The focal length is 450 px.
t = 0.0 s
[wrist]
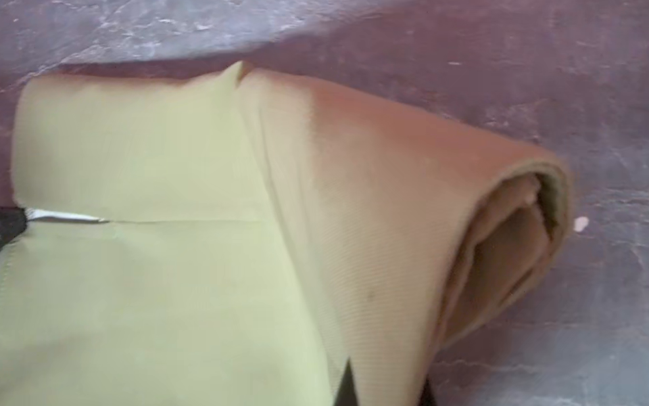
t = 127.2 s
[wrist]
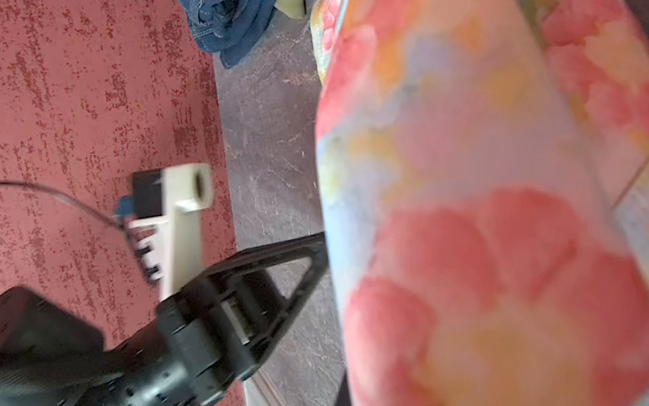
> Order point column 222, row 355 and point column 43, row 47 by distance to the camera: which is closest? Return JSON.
{"result": "point column 222, row 355"}
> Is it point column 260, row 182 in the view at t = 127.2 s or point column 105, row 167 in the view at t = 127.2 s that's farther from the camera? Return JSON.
{"result": "point column 105, row 167 in the view at t = 127.2 s"}
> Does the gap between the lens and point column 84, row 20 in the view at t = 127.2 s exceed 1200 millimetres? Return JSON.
{"result": false}
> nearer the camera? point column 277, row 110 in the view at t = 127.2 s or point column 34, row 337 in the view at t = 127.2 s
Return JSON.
{"result": "point column 34, row 337 in the view at t = 127.2 s"}
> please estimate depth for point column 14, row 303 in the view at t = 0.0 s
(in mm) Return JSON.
{"result_mm": 330}
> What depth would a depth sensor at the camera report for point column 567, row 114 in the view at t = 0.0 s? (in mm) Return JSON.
{"result_mm": 213}
